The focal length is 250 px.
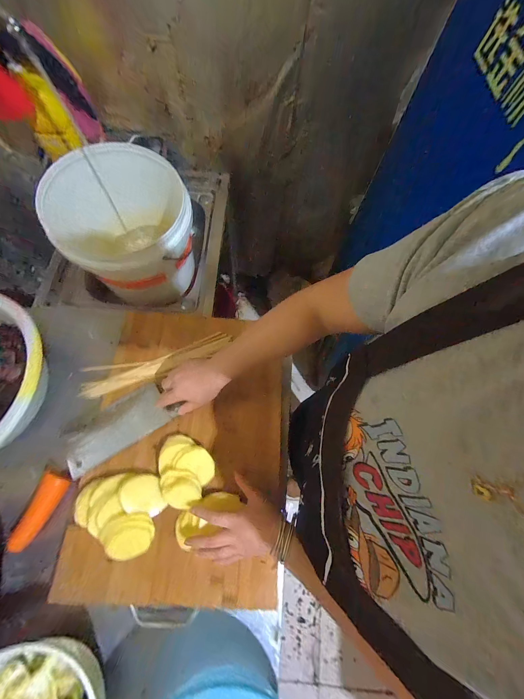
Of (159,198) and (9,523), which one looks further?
(159,198)

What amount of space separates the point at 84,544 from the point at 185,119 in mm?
1198

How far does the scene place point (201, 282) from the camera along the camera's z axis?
0.810 m

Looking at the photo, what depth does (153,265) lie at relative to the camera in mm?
673

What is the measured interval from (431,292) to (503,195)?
0.222 feet

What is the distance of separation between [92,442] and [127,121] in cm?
106.0

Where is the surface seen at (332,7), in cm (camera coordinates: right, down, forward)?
(16.8, -80.6, 60.1)

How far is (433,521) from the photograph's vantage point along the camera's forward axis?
17.9cm

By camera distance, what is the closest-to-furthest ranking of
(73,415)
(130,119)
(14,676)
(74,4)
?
1. (14,676)
2. (73,415)
3. (74,4)
4. (130,119)

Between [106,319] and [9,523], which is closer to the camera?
[9,523]

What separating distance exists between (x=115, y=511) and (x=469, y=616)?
1.521ft

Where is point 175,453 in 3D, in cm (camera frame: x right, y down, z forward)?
(-15.5, 18.6, 45.5)

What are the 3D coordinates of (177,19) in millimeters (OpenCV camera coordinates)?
(-222, -864, 667)

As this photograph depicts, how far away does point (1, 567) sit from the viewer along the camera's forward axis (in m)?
0.412

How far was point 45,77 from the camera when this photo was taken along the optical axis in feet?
1.941

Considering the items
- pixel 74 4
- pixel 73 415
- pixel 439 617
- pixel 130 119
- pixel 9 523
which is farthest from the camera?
pixel 130 119

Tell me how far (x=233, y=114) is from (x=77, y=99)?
447 millimetres

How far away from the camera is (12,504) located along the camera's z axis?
1.528 feet

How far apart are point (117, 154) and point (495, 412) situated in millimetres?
869

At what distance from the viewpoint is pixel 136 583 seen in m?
0.406

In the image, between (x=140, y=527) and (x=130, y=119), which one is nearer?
(x=140, y=527)

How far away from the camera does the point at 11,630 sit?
387 mm

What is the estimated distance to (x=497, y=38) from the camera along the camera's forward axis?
37.2cm
